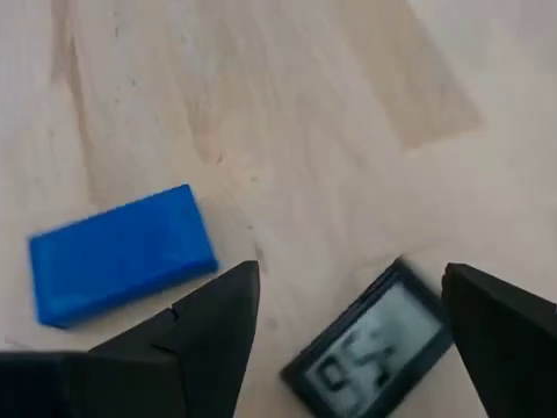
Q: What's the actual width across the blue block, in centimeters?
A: ~3.5 centimetres
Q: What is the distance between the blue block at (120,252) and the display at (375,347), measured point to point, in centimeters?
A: ~9.8 centimetres
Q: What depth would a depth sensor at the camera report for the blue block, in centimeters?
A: ~13.6 centimetres
